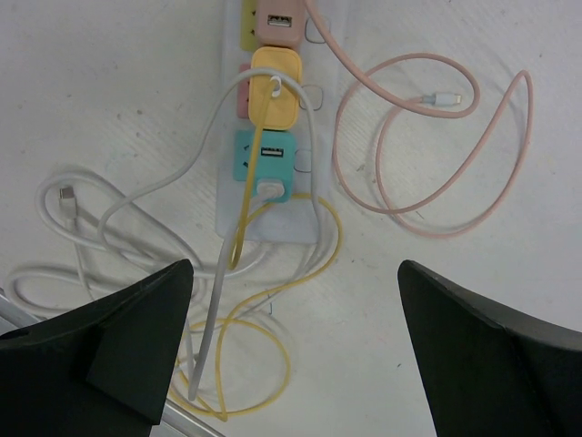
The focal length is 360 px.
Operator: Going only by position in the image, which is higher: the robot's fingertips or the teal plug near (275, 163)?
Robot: The teal plug near (275, 163) is higher in the image.
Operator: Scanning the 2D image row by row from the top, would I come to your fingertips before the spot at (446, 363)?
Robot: Yes.
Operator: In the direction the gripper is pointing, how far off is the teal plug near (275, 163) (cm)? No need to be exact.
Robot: Roughly 7 cm ahead of the tips.
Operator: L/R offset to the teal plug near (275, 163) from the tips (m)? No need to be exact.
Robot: It's 0.01 m to the left.
